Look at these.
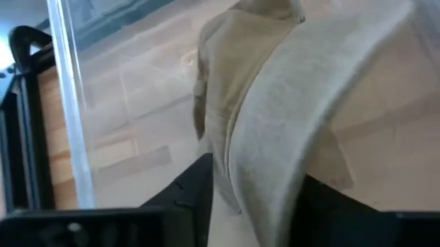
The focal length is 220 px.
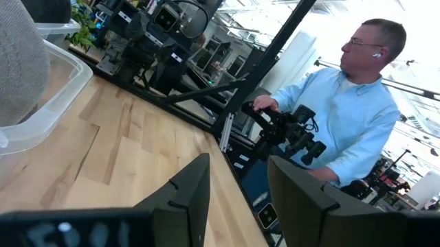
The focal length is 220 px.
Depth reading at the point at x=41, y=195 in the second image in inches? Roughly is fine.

Roughly 9 inches from the viewpoint.

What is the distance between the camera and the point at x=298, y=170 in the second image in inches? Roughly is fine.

Maybe 3 inches.

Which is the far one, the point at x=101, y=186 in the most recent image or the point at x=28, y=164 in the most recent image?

the point at x=101, y=186 in the most recent image

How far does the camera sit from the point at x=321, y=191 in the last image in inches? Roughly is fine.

Its depth is about 3 inches.

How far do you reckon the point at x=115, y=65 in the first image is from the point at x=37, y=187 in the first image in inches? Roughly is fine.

It comes to 8 inches.

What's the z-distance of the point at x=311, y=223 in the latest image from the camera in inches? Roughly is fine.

I'd say 3 inches.

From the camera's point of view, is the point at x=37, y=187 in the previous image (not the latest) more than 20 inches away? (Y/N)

N

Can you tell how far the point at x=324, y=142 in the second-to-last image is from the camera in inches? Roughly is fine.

It's roughly 9 inches from the lens.

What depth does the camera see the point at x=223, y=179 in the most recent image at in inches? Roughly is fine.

Its depth is about 21 inches.

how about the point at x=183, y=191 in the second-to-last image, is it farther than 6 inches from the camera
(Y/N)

N

